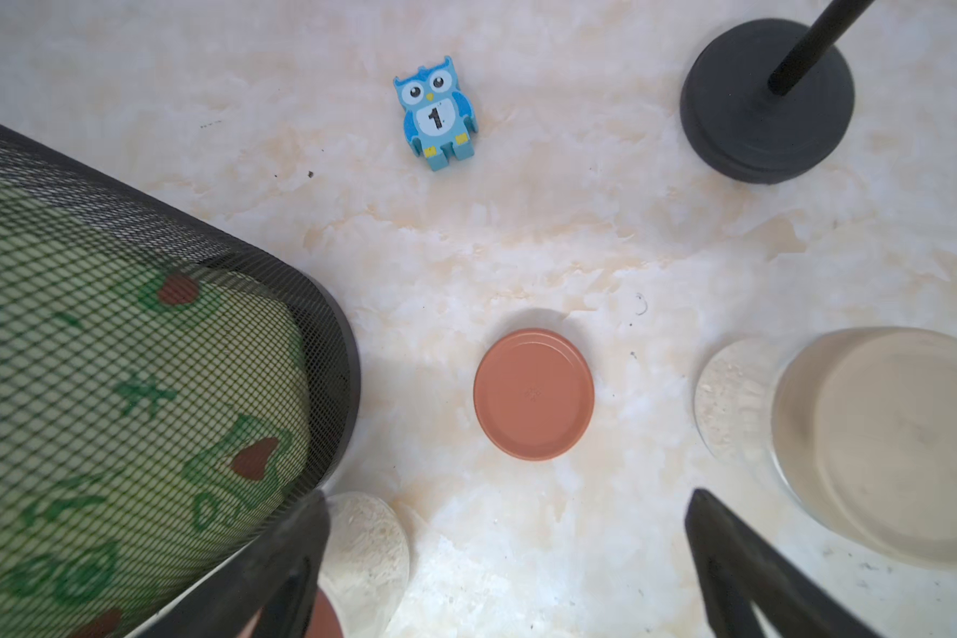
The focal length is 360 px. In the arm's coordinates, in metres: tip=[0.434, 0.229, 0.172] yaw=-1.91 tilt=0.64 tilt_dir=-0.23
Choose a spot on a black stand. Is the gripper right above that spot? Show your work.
Black stand: pixel (766, 101)
Where the gripper would land: (526, 434)
Offset right in the image ≈ 0.169 m
Offset up in the image ≈ 0.212 m
Image right, in the arm's axes = (cos(yaw), sin(yaw)) = (cos(-1.91), sin(-1.91)) = (-0.333, -0.943)
Image up, in the arm's axes = (-sin(yaw), cos(yaw)) = (0.943, -0.333)
Move = offset right × image right + offset up × image up = 0.169 × (-0.333, -0.943) + 0.212 × (0.943, -0.333) = (0.144, -0.230) m
Target = tip + move = (0.434, 0.229) + (0.144, -0.230) = (0.578, -0.001) m
Length of the move = √(0.144² + (-0.230)²) = 0.271 m
Lined up (within 0.02 m)? 0.271 ≥ 0.02, so no
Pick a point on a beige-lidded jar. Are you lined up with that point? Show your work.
Beige-lidded jar: pixel (909, 444)
Where the gripper would land: (526, 434)
Offset right in the image ≈ 0.143 m
Offset up in the image ≈ 0.012 m, after correcting for the viewing angle (in raw pixels, the point is below the landing spot)
Image right, in the arm's axes = (cos(yaw), sin(yaw)) = (cos(-1.91), sin(-1.91)) = (-0.333, -0.943)
Image up, in the arm's axes = (-sin(yaw), cos(yaw)) = (0.943, -0.333)
Move = offset right × image right + offset up × image up = 0.143 × (-0.333, -0.943) + 0.012 × (0.943, -0.333) = (-0.036, -0.139) m
Target = tip + move = (0.434, 0.229) + (-0.036, -0.139) = (0.398, 0.090) m
Length of the move = √((-0.036)² + (-0.139)²) = 0.144 m
Lined up (within 0.02 m)? 0.144 ≥ 0.02, so no
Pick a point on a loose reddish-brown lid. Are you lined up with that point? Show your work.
Loose reddish-brown lid: pixel (533, 393)
Where the gripper would land: (526, 434)
Offset right in the image ≈ 0.005 m
Offset up in the image ≈ 0.025 m
Image right, in the arm's axes = (cos(yaw), sin(yaw)) = (cos(-1.91), sin(-1.91)) = (-0.333, -0.943)
Image up, in the arm's axes = (-sin(yaw), cos(yaw)) = (0.943, -0.333)
Move = offset right × image right + offset up × image up = 0.005 × (-0.333, -0.943) + 0.025 × (0.943, -0.333) = (0.022, -0.013) m
Target = tip + move = (0.434, 0.229) + (0.022, -0.013) = (0.456, 0.216) m
Length of the move = √(0.022² + (-0.013)²) = 0.026 m
Lined up (within 0.02 m)? 0.026 ≥ 0.02, so no
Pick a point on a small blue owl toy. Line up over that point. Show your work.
Small blue owl toy: pixel (440, 115)
Where the gripper would land: (526, 434)
Offset right in the image ≈ -0.061 m
Offset up in the image ≈ 0.210 m
Image right, in the arm's axes = (cos(yaw), sin(yaw)) = (cos(-1.91), sin(-1.91)) = (-0.333, -0.943)
Image up, in the arm's axes = (-sin(yaw), cos(yaw)) = (0.943, -0.333)
Move = offset right × image right + offset up × image up = -0.061 × (-0.333, -0.943) + 0.210 × (0.943, -0.333) = (0.218, -0.012) m
Target = tip + move = (0.434, 0.229) + (0.218, -0.012) = (0.652, 0.217) m
Length of the move = √(0.218² + (-0.012)²) = 0.218 m
Lined up to begin with (within 0.02 m)? 0.218 ≥ 0.02, so no
